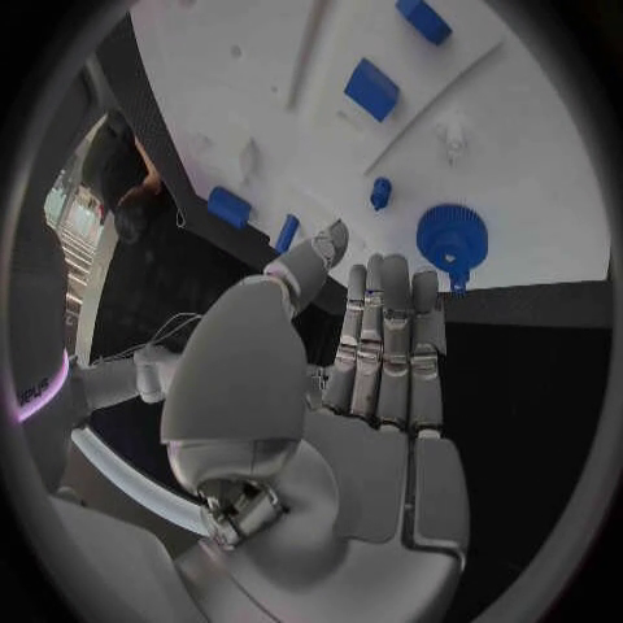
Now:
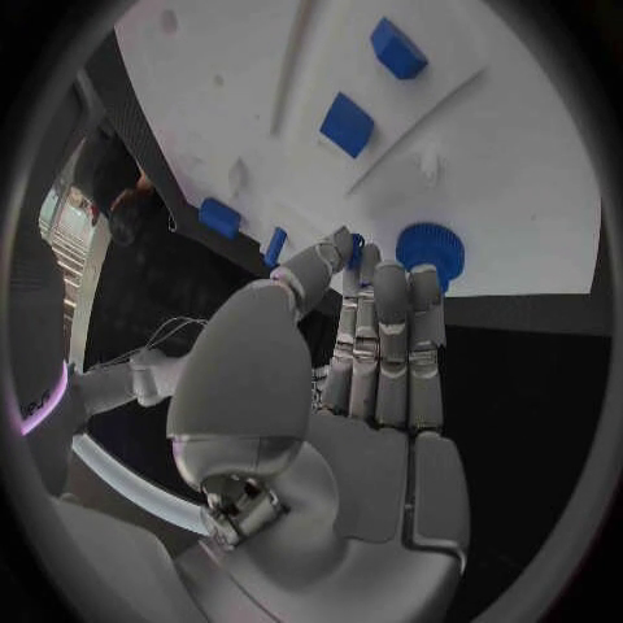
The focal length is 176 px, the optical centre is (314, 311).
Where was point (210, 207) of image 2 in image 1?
[219, 196]
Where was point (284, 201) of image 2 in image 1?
[298, 185]
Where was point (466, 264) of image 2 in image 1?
[489, 249]
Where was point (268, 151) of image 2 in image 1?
[282, 128]
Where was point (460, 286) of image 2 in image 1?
[482, 273]
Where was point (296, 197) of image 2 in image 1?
[311, 180]
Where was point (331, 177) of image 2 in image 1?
[350, 154]
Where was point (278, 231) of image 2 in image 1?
[289, 219]
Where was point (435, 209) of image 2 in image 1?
[458, 189]
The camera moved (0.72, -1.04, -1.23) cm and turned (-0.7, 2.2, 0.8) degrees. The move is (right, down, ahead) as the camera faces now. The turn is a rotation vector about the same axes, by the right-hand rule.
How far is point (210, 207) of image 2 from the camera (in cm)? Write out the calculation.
In image 1: (219, 196)
Lens distortion: too large to triangulate
Estimated depth ≈ 20.9 cm
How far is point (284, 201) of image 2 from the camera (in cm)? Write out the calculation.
In image 1: (298, 185)
Lens distortion: too large to triangulate
Estimated depth ≈ 16.6 cm
